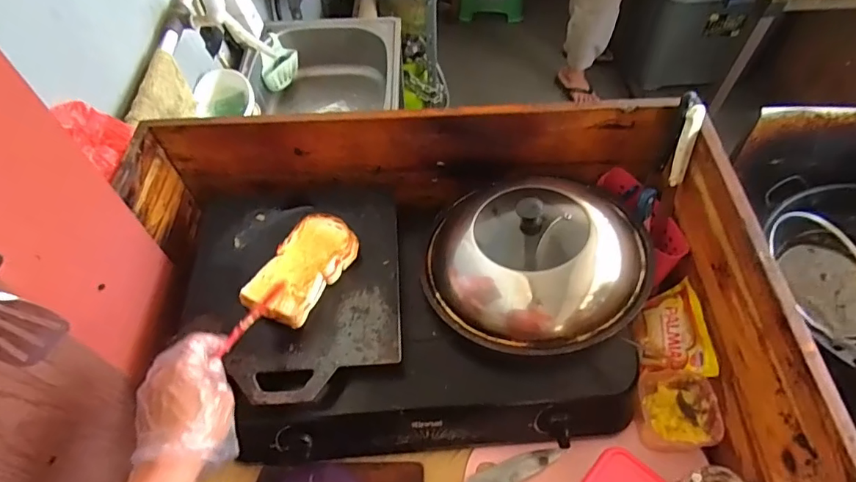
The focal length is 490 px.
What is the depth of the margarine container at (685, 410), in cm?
68.9
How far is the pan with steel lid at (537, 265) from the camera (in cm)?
68.6
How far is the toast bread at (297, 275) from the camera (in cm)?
67.7
